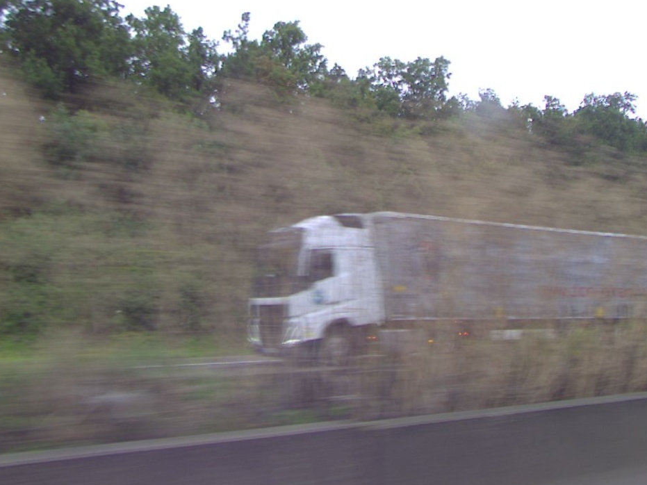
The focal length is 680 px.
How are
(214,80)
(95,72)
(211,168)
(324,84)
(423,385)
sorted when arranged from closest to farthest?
(95,72) → (211,168) → (214,80) → (423,385) → (324,84)

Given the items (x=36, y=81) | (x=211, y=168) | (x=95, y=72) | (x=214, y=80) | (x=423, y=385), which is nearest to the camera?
(x=36, y=81)

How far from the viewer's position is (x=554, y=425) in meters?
4.30

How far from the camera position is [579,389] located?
5.01 meters

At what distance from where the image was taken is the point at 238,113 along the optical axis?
14.2ft

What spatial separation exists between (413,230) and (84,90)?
2457 mm

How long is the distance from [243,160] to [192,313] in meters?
1.00

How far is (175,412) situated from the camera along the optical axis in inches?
134

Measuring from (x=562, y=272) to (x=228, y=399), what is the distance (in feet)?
8.86

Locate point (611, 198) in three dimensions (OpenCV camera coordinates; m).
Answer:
(2.38, -0.34, 5.94)

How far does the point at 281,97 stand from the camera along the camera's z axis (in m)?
4.22

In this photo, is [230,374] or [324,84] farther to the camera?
[324,84]

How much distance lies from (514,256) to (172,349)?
9.51 ft

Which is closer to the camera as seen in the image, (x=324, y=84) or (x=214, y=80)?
(x=214, y=80)

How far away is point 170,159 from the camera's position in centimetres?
348

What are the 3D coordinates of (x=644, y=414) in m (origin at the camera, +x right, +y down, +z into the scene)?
(2.13, 1.11, 4.71)

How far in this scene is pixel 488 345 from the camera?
4.80 metres

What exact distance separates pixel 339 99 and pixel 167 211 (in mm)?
1617

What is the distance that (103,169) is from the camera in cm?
327

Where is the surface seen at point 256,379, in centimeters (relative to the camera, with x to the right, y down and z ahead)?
(-45, 87, 447)

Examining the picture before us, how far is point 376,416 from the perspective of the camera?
4.21 meters

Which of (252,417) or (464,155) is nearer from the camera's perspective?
(252,417)

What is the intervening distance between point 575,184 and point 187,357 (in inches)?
128
